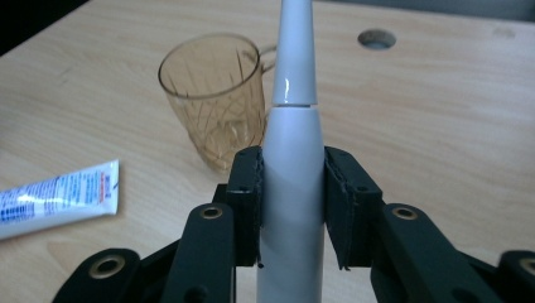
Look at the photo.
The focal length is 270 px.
**What is the 3D position of the cup relative to the camera, given as x, y, z in cm with axes x right, y forward, z up?**
-4.7, 24.1, 7.3

**Please provide the camera-relative position of the toothpaste tube as an (x, y, z) triple in cm, using the convention x right, y forward, z up.**
-17.0, 24.1, -4.0

